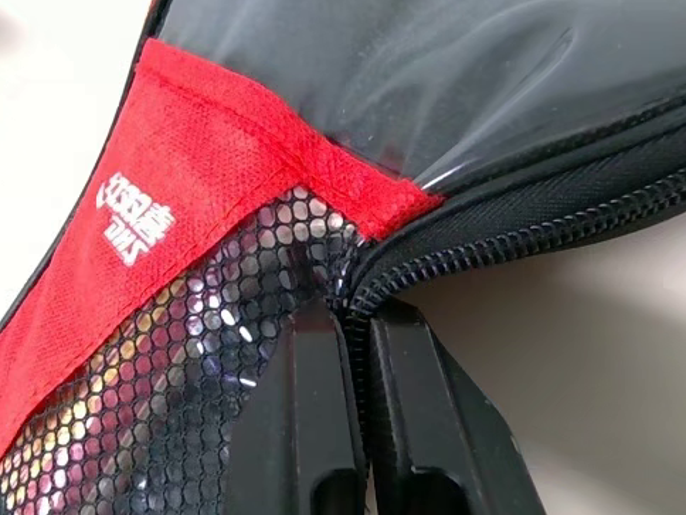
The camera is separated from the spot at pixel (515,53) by 10 centimetres.
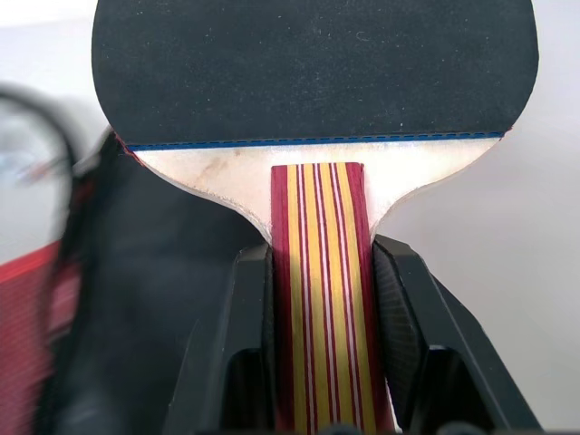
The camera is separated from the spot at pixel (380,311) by 8 centimetres.
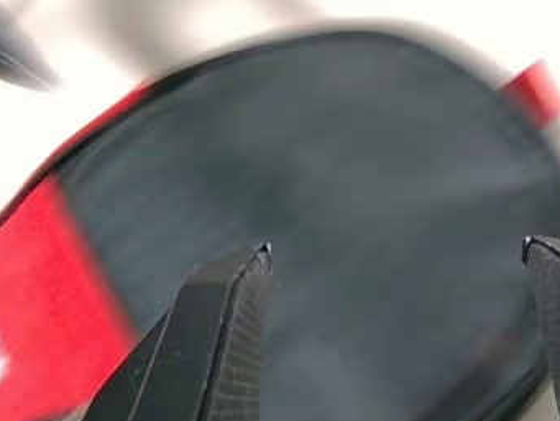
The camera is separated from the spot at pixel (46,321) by 22 centimetres.
